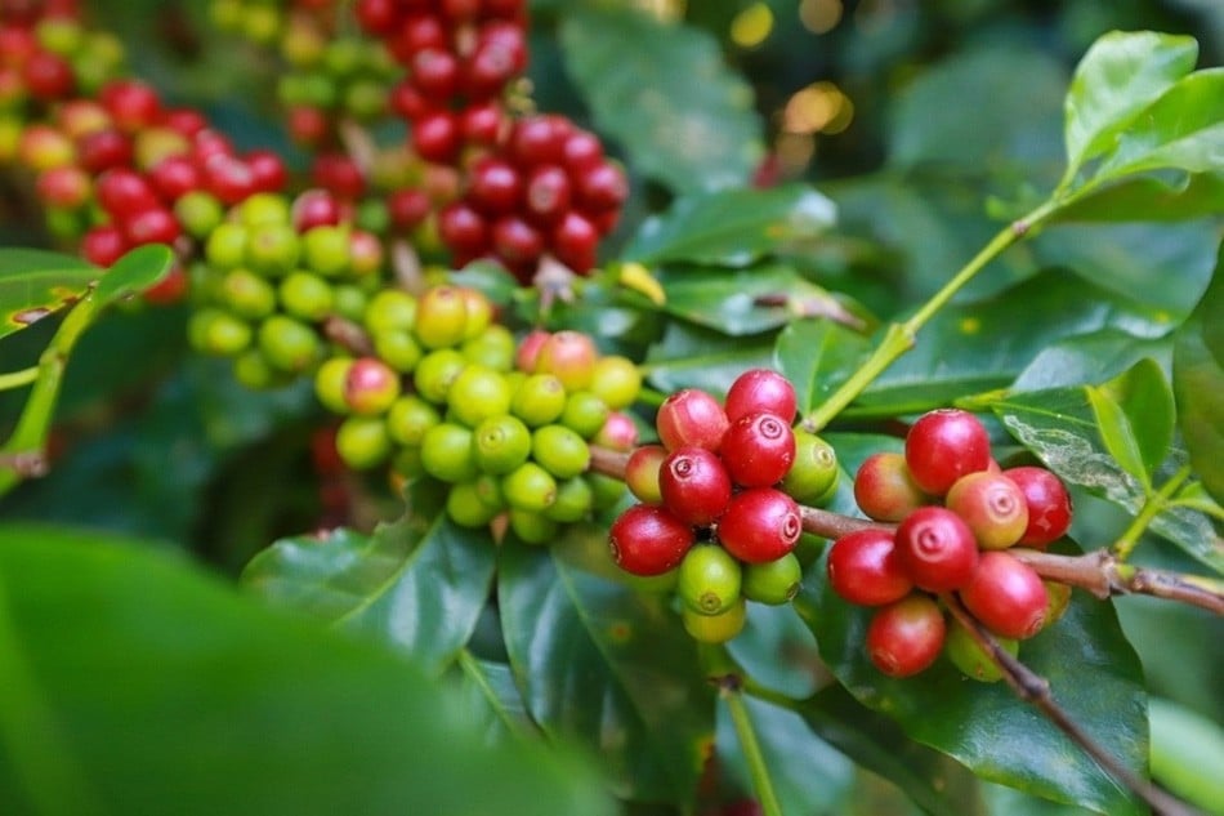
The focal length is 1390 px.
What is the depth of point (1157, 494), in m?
0.23
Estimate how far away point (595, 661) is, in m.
0.28
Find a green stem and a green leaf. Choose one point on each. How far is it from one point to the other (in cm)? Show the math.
Green stem: at (919, 319), depth ≈ 27.0 cm
Green leaf: at (606, 664), depth ≈ 27.5 cm
Difference across the image ≈ 9.1 cm
Depth difference = 27.5 - 27.0 = 0.5 cm
Distance = √(difference across the image² + depth difference²) = √(9.1² + 0.5²) = 9.1 cm
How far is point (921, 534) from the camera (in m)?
0.21
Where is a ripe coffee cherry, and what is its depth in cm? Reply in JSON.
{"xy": [946, 449], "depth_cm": 22.2}
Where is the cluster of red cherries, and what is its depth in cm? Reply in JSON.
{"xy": [948, 548], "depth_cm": 21.0}
